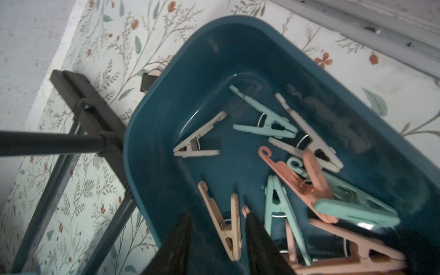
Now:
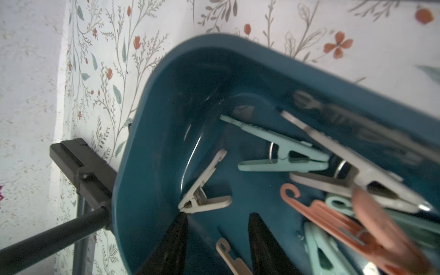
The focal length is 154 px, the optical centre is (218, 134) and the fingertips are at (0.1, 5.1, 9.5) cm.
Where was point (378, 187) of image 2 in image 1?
[321, 153]
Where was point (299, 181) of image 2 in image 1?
[274, 143]
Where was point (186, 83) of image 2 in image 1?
[216, 50]
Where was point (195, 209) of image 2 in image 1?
[188, 153]
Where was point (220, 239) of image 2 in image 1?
[201, 181]
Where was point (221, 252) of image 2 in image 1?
[201, 190]
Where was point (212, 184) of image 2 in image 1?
[206, 138]
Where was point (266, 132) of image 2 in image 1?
[260, 104]
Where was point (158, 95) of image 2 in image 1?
[193, 52]
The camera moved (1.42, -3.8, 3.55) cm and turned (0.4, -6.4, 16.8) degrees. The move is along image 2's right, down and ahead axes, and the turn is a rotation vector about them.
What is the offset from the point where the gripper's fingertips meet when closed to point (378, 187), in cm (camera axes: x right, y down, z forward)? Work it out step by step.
Match in image 1: (321, 153)
Lens distortion: small
Without the rotation = (321, 153) rotated by (-0.4, 6.4, -16.8) degrees = (349, 120)
Parallax in y = 120 − 187 = -67 px
Pixels from centre = 120 − 134 = -14 px
Depth = (focal length × move down − pixels from centre × move ahead) ÷ parallax = (154 × (-3.8) − (-14) × 3.55) ÷ (-67) = (-585.2 − (-49.7)) ÷ (-67) = -535.5 ÷ (-67) = 8.0 cm
Right of the camera ≈ 8.4 cm
Down from the camera ≈ 2.6 cm
Offset = (right, down, depth) − fingertips = (8.4, 2.6, 8.0) − (0.1, 5.1, 9.5) = (8.3, -2.5, -1.5) cm
If I closed now, would that point be between the fingertips? no
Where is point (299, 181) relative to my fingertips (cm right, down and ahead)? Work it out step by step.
Match in image 1: (274, 143)
Lens distortion: small
Without the rotation = (274, 143) rotated by (-0.4, 6.4, -16.8) degrees = (295, 125)
Parallax in y = 125 − 181 = -56 px
Pixels from centre = 125 − 134 = -9 px
Depth = (focal length × move down − pixels from centre × move ahead) ÷ parallax = (154 × (-3.8) − (-9) × 3.55) ÷ (-56) = (-585.2 − (-31.95)) ÷ (-56) = -553.25 ÷ (-56) = 9.9 cm
Right of the camera ≈ 5.2 cm
Down from the camera ≈ 2.8 cm
Offset = (right, down, depth) − fingertips = (5.2, 2.8, 9.9) − (0.1, 5.1, 9.5) = (5.1, -2.3, 0.4) cm
If I closed now, would that point be between the fingertips? no
